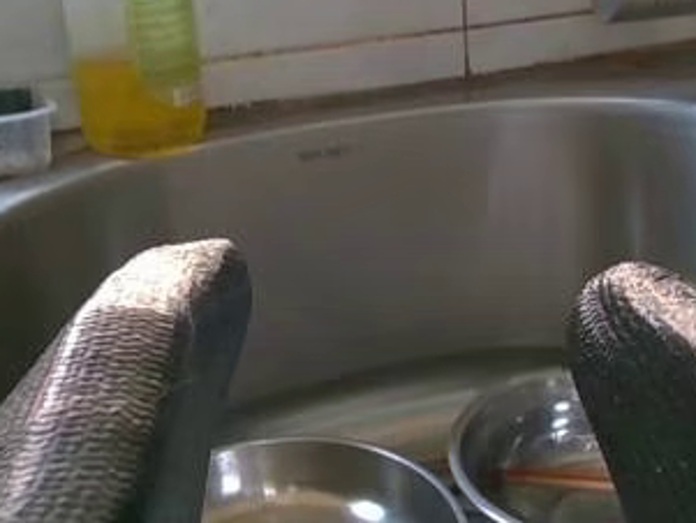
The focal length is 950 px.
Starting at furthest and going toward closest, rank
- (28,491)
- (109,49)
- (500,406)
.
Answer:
(500,406), (109,49), (28,491)

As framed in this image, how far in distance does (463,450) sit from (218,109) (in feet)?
0.818

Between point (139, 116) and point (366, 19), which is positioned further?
point (366, 19)

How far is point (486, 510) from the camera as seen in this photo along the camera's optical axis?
458mm

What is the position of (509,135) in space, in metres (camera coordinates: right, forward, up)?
(0.096, 0.559, 0.076)

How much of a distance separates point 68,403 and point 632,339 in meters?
0.052

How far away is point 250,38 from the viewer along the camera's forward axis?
0.570 m

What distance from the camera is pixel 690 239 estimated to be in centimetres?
53.2

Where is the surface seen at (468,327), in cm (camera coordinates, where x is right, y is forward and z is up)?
(7.5, 59.5, -4.0)

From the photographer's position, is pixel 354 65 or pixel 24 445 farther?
pixel 354 65

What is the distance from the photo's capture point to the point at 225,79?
0.574 meters

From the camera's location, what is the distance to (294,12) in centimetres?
57.2

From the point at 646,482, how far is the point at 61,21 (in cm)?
50.8

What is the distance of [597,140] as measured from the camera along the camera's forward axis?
549 millimetres

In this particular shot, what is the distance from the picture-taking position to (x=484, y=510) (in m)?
0.458

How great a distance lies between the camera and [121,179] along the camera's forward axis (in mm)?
495

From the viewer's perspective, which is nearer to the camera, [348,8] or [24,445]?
[24,445]

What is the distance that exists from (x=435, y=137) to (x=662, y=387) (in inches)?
18.96

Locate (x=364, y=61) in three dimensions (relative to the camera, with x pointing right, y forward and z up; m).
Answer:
(0.010, 0.596, 0.129)

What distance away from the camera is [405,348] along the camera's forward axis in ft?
1.947

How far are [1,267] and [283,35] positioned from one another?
23.7cm

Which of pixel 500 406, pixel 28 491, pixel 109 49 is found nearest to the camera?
pixel 28 491

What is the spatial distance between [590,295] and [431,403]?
484 mm
